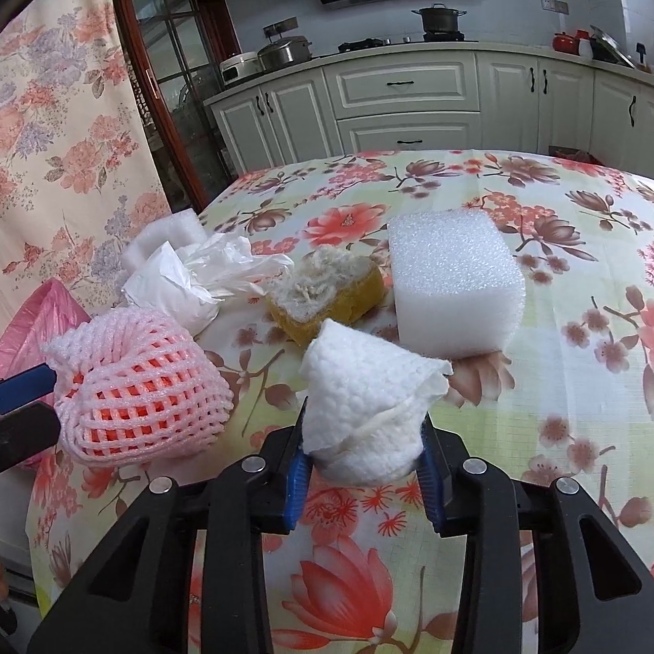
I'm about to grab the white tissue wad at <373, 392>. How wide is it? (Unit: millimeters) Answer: 37 mm
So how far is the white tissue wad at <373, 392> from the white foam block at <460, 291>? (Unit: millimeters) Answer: 65 mm
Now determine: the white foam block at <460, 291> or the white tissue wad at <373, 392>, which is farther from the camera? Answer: the white foam block
